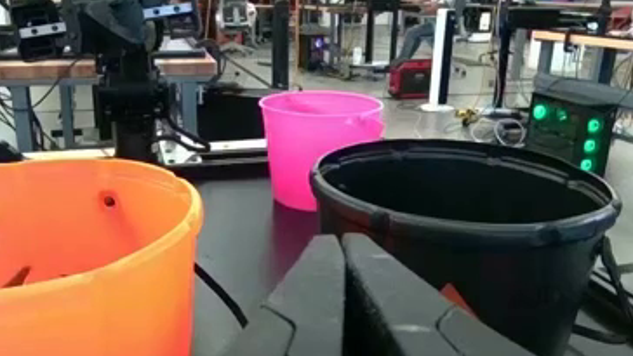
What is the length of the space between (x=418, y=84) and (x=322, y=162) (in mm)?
5253

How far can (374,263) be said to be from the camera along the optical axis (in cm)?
9.2

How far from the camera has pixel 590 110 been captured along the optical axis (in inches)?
130.28

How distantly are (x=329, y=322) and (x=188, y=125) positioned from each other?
2007mm

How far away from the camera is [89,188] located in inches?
14.32

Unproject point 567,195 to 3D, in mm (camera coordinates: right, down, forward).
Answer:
(163, 11, 379)

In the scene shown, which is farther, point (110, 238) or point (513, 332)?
point (110, 238)

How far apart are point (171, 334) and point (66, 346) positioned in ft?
0.177

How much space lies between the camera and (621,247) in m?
2.611

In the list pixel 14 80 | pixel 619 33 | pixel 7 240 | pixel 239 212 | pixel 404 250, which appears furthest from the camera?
pixel 619 33

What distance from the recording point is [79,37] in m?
0.537

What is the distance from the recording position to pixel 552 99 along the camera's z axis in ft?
11.724

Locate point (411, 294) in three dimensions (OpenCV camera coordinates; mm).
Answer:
(13, 16, 80)

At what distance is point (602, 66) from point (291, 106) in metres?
3.581

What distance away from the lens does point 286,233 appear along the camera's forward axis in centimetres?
59.2

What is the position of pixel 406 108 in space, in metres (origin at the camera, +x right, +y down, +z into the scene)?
(0.762, -0.602, 4.952)

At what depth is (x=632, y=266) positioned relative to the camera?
7.957ft

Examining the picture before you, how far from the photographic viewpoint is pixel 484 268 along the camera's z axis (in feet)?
0.907

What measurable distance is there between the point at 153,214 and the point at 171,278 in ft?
0.408

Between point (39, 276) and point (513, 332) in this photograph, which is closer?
point (513, 332)

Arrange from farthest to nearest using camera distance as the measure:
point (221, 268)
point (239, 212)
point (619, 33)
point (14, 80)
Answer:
point (619, 33) > point (14, 80) > point (239, 212) > point (221, 268)

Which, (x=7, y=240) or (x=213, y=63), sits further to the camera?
(x=213, y=63)

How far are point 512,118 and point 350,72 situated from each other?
74.89 inches
